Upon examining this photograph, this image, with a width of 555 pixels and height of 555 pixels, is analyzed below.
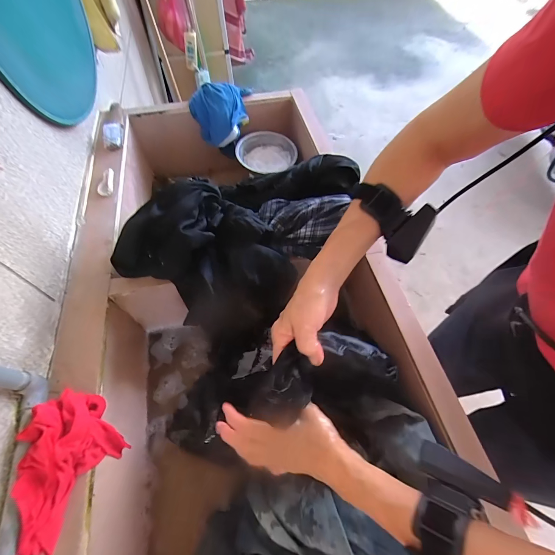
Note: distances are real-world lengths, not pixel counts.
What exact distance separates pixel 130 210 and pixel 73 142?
0.170 m

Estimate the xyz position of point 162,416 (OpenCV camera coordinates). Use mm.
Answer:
(-211, 255, 532)

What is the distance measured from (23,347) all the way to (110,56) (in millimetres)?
898

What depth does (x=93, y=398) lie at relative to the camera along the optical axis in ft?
1.237

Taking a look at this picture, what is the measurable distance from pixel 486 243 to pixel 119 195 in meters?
1.813

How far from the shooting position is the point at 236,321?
22.13 inches

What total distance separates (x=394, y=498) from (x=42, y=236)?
22.71 inches

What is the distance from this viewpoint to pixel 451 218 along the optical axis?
1.595 meters

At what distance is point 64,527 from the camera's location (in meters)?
0.333

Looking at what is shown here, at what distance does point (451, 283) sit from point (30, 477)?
1598 millimetres

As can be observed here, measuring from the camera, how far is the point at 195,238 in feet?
1.420

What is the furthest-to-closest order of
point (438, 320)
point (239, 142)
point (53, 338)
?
point (438, 320), point (239, 142), point (53, 338)

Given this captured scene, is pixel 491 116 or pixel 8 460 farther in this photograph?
pixel 8 460

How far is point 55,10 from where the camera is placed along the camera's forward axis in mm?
504

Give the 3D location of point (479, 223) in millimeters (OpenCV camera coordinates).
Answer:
(1125, -303, 1619)

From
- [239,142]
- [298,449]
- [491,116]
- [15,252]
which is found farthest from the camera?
[239,142]

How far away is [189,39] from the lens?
1.432 meters

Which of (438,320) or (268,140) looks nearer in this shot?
(268,140)

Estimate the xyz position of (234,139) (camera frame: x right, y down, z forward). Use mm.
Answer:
(-120, -387, 813)

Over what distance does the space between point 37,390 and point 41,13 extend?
1.948 feet

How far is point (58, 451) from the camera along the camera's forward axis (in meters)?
0.328

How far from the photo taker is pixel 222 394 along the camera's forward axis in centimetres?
54.0

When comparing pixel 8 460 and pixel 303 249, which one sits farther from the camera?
pixel 303 249
